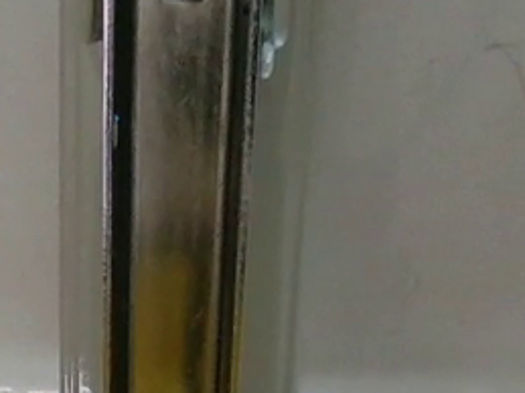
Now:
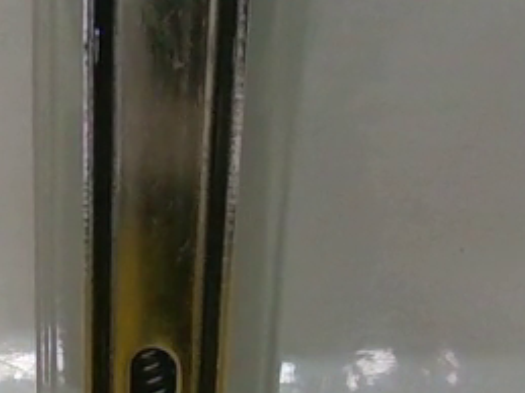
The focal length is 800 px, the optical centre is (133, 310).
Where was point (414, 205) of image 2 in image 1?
[416, 278]
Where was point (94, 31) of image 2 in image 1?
[113, 117]
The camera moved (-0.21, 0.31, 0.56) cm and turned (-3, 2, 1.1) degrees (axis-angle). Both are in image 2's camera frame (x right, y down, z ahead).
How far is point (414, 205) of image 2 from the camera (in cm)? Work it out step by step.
Same point in image 1: (416, 278)
Lens distortion: small
With the camera's turn undone = (416, 278) rotated by (3, -2, -1.1) degrees = (385, 231)
Shift in x = 385 - 414 = -29 px
Pixels from centre = 385 - 133 = 252 px
Depth = (focal length * move right - pixels from centre * move ahead) / shift = (800 * (-0.21) - 252 * 0.56) / (-29) = (-168 - 141.12) / (-29) = -309.12 / (-29) = 10.7 cm
